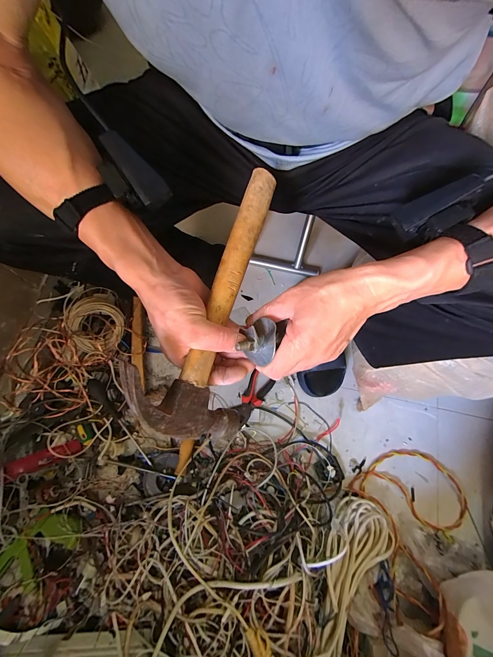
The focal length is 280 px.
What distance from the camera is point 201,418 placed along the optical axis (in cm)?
28.4

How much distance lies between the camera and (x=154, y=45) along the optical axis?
23.2 cm

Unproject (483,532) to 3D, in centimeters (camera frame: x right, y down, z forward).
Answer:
(49.2, 42.4, 57.7)

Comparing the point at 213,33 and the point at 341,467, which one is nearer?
the point at 213,33

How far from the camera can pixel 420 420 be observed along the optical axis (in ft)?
2.12

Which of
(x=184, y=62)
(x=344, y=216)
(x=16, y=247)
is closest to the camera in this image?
(x=184, y=62)

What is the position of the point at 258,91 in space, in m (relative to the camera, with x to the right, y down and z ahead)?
(0.010, -0.207, 0.243)

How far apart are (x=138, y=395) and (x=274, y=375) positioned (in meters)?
0.44

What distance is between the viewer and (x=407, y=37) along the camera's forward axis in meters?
0.18

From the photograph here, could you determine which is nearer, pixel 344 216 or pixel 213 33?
pixel 213 33

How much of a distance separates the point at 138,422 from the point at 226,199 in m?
0.50

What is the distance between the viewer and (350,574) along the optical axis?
510mm

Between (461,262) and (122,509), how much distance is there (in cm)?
67.3

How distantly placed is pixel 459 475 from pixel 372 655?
14.80 inches

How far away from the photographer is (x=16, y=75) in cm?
23.6

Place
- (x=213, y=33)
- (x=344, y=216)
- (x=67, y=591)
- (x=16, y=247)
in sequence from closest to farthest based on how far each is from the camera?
1. (x=213, y=33)
2. (x=16, y=247)
3. (x=344, y=216)
4. (x=67, y=591)

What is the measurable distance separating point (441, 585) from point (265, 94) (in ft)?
2.50

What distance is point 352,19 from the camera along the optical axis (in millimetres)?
179

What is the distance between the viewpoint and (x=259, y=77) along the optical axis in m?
0.23

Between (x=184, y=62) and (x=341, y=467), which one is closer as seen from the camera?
(x=184, y=62)

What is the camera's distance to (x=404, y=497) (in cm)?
58.9

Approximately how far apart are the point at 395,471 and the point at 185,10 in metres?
0.76

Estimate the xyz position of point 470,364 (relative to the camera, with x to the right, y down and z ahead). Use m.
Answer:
(0.363, 0.058, 0.450)
